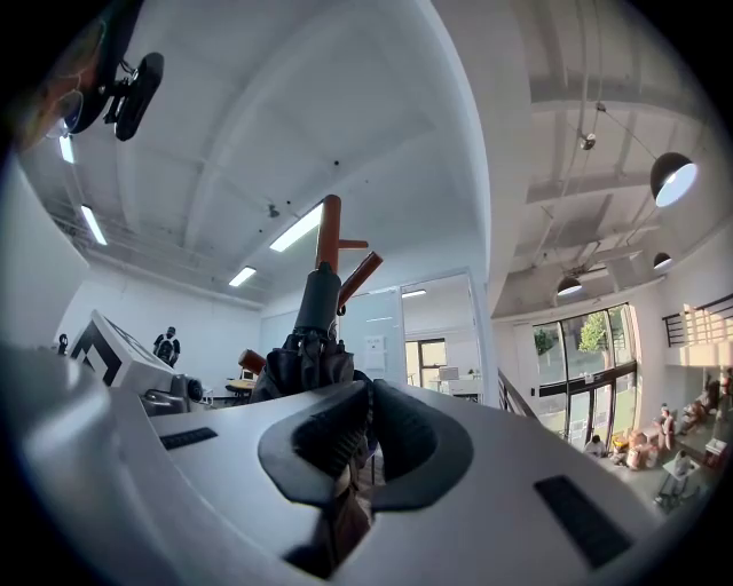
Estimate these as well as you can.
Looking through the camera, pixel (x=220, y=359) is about 3.8 m away.
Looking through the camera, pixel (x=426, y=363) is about 4.6 m away.
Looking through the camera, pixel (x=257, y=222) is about 3.0 m away.
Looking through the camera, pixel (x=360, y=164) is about 2.1 m away.
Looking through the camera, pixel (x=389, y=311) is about 2.6 m away.
